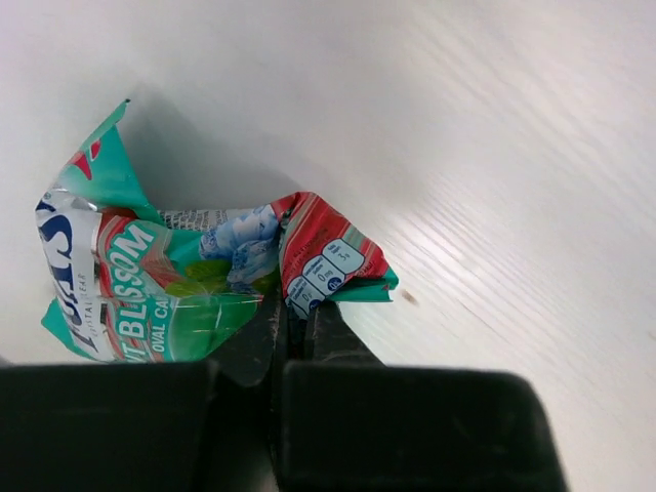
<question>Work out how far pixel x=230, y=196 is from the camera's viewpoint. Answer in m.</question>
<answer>0.164m.</answer>
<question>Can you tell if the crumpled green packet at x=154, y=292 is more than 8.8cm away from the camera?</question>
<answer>Yes.</answer>
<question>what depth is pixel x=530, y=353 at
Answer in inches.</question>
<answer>7.1in.</answer>
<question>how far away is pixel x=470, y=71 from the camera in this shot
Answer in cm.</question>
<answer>12.7cm.</answer>
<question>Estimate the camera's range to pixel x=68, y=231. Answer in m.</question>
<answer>0.130m.</answer>
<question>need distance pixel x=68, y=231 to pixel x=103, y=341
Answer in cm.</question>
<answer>4.6cm.</answer>
